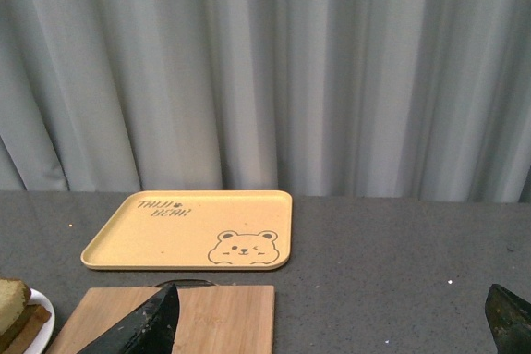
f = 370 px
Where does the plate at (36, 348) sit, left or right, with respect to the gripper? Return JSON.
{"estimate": "left"}
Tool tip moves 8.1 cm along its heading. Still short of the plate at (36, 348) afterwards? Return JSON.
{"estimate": true}
